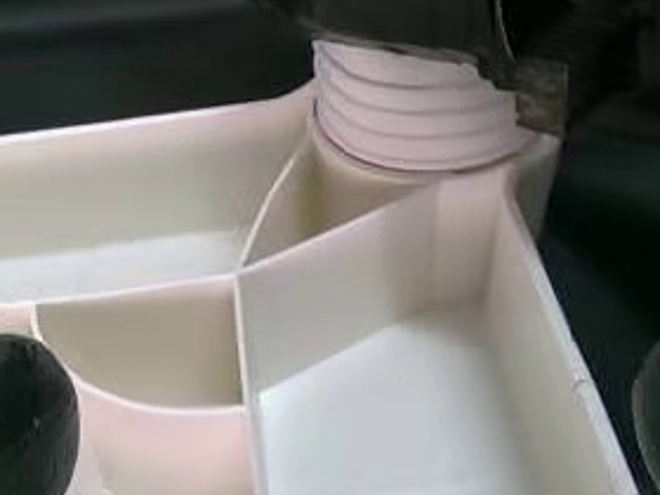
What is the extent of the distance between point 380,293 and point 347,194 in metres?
0.021

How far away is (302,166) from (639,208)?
9.1 cm

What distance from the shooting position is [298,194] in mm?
203

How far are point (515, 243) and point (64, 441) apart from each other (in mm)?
111

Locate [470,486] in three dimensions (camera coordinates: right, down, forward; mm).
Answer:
(25, 43, 173)

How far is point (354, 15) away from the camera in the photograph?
6.26 inches

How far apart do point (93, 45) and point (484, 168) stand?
18.5cm

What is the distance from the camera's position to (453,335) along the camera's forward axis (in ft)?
0.657

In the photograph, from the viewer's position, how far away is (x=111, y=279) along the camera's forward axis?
0.727ft

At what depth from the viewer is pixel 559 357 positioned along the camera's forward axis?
0.164 meters

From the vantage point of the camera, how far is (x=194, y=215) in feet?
0.736

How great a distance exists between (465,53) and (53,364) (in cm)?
8.2

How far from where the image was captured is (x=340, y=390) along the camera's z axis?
191 millimetres

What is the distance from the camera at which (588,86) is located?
142mm

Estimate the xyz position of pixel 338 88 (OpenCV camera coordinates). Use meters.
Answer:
(0.001, -0.031, 0.189)

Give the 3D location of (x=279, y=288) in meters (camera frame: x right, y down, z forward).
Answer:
(-0.010, 0.008, 0.181)

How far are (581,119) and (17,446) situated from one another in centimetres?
10.1

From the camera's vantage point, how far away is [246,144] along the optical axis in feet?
0.708
